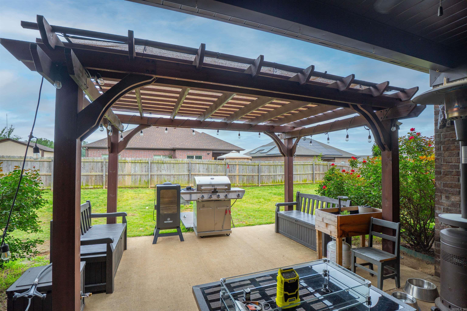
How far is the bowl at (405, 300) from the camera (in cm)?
215.7
